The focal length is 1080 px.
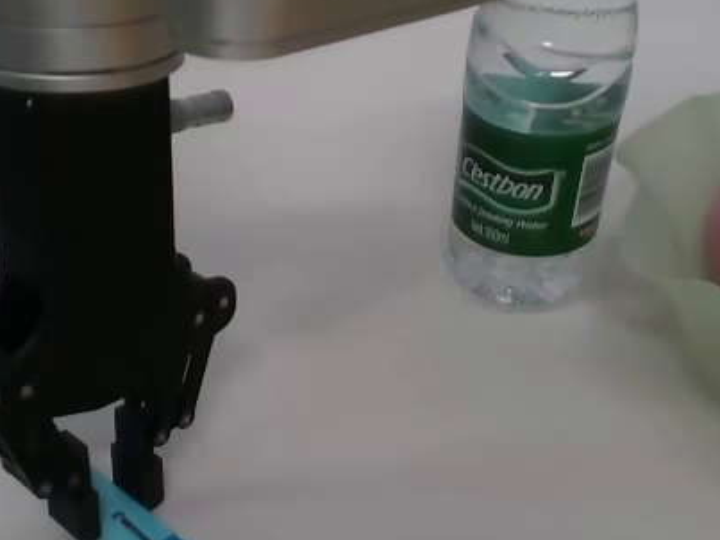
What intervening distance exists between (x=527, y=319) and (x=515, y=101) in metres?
0.096

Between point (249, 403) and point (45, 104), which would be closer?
point (45, 104)

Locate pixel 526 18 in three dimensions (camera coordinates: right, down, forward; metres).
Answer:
(0.057, -0.087, 0.386)

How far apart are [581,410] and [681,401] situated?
39 millimetres

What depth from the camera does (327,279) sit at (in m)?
0.463

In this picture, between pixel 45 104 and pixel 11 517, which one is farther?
pixel 11 517

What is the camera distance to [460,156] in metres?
0.432

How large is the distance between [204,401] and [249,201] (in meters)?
0.138

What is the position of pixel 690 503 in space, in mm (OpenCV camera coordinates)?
(111, 79, 369)

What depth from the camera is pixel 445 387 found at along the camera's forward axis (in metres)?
0.411

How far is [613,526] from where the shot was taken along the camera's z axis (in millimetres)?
359

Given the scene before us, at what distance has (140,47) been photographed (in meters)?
0.253

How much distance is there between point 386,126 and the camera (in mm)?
573

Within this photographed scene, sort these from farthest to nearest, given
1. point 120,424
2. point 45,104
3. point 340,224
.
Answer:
point 340,224 → point 120,424 → point 45,104

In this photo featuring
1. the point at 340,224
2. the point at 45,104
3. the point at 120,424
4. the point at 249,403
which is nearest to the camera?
the point at 45,104

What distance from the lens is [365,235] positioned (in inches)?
19.37

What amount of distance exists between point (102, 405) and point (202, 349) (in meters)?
0.041

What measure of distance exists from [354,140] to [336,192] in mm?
51

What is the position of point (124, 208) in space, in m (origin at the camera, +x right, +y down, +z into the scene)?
(-0.059, -0.016, 0.271)

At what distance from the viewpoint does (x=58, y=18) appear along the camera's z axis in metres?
0.242

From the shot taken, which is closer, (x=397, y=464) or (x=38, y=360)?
(x=38, y=360)

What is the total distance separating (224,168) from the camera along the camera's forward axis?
534mm

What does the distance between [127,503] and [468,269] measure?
176mm
